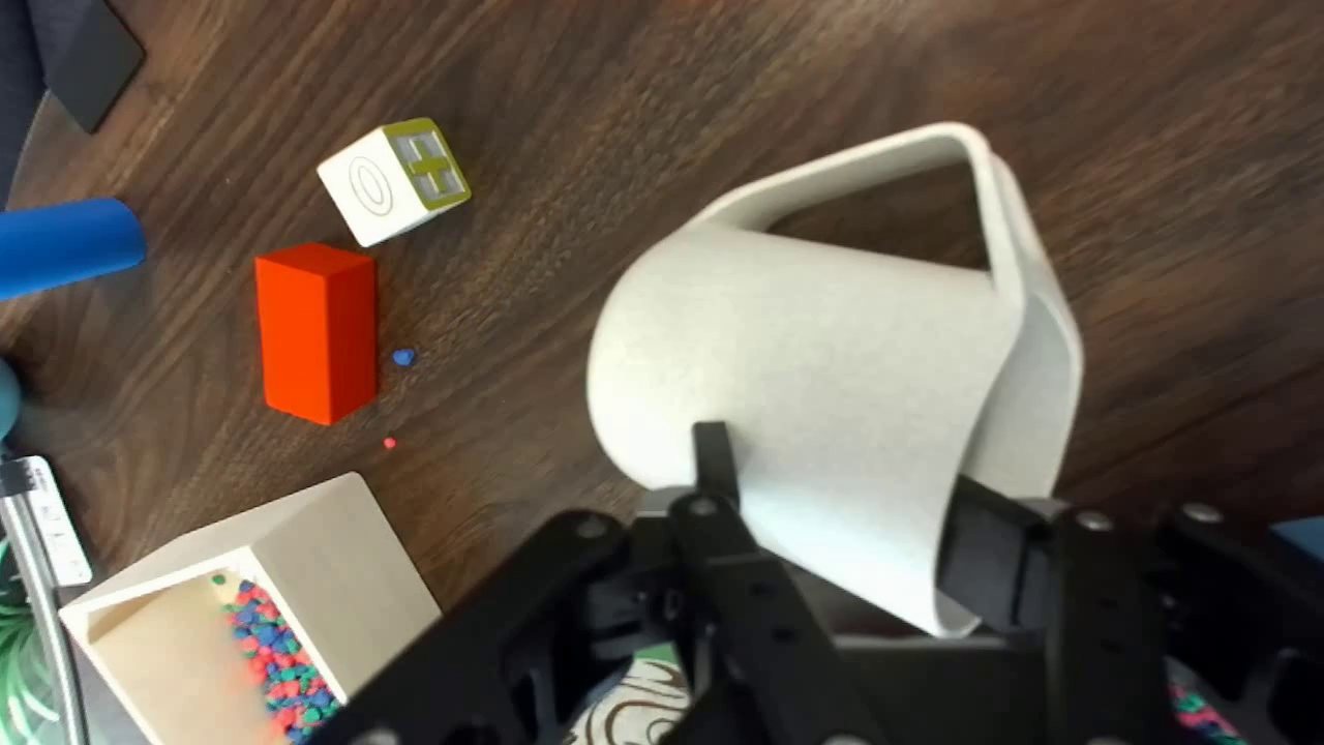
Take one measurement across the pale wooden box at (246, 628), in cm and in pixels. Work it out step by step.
Actual size ≈ 15.0 cm
Endpoints: (121, 703), (398, 539)
Size in the image = √((398 - 121)² + (703 - 539)²) = 322 px
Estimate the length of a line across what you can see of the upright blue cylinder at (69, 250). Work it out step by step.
Actual size ≈ 3.2 cm
Endpoints: (63, 204), (74, 283)
Size in the image = √((74 - 63)² + (283 - 204)²) = 80 px
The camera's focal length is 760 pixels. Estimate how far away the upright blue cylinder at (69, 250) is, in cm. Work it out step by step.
Distance = focal length · actual size / size in the image = 760 · 3.2 / 80 = 30.4 cm
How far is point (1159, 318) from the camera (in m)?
0.224
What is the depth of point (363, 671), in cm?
31.2
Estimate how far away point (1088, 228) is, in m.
0.220
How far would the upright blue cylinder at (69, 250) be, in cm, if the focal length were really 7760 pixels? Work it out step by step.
Distance = focal length · actual size / size in the image = 7760 · 3.2 / 80 = 310.4 cm
